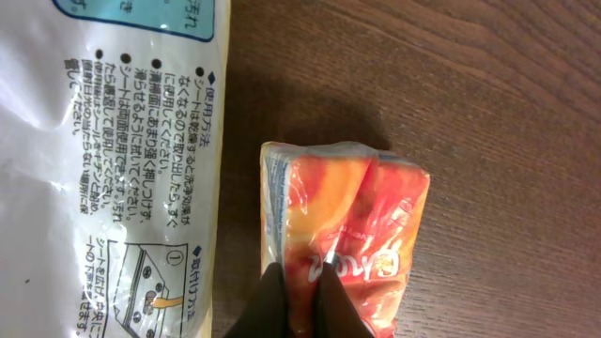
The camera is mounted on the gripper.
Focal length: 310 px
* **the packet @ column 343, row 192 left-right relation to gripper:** right
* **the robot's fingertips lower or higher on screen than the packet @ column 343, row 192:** lower
